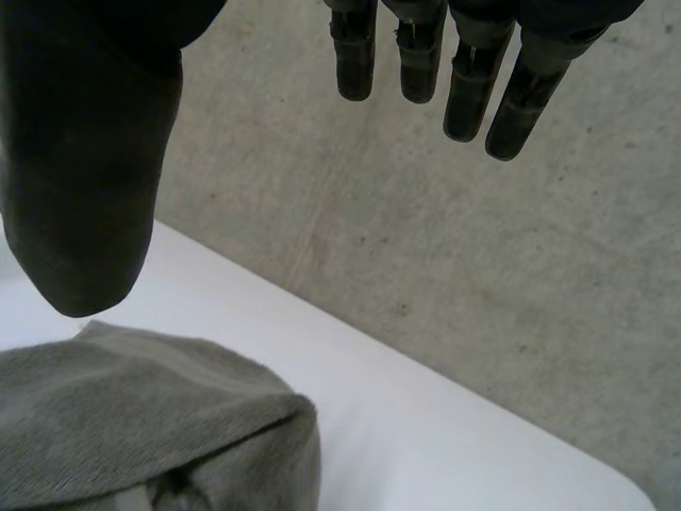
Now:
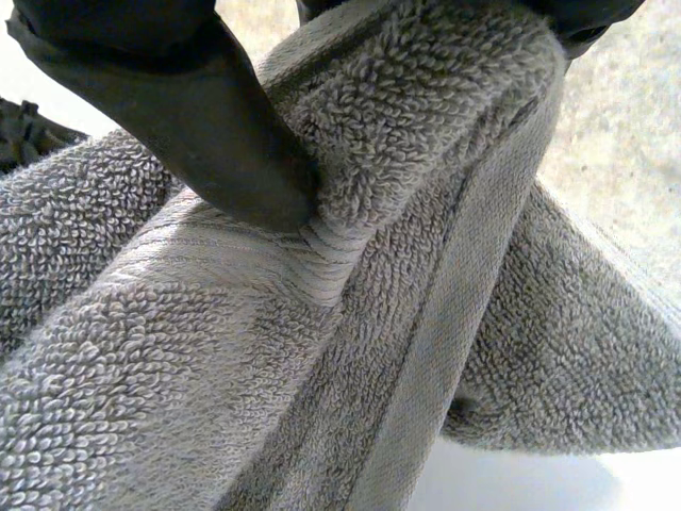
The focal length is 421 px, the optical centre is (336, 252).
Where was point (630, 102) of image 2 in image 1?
[466, 241]
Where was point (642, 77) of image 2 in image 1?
[475, 225]
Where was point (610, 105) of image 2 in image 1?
[453, 240]
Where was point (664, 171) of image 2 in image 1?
[483, 295]
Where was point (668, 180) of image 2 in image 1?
[485, 301]
